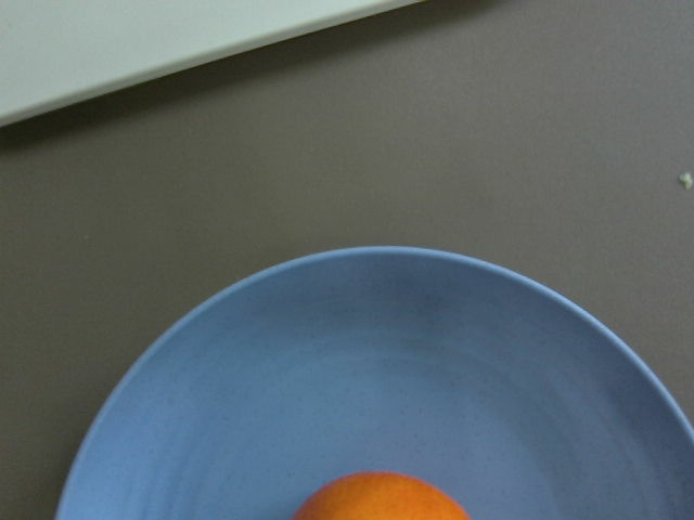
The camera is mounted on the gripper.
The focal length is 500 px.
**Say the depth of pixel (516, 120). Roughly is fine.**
213 millimeters.

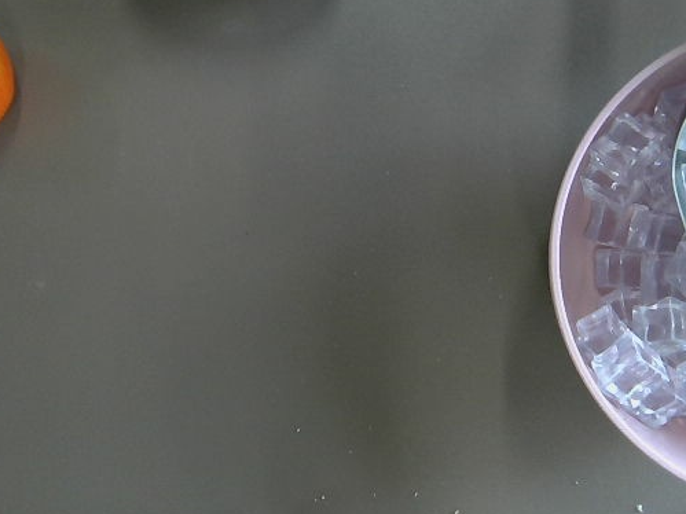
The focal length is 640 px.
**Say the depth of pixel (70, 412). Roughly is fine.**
374 millimeters.

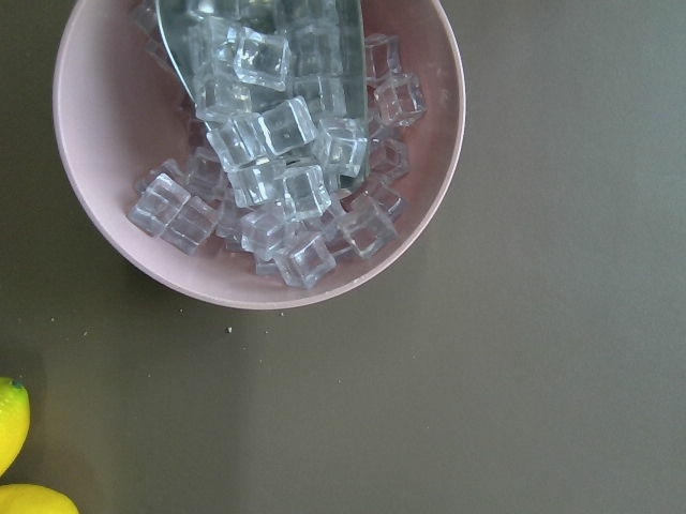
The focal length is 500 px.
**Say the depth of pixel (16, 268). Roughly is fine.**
336 millimeters.

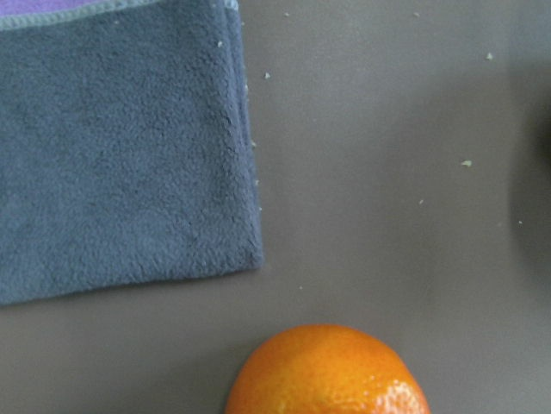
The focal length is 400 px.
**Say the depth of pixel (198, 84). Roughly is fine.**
167 millimeters.

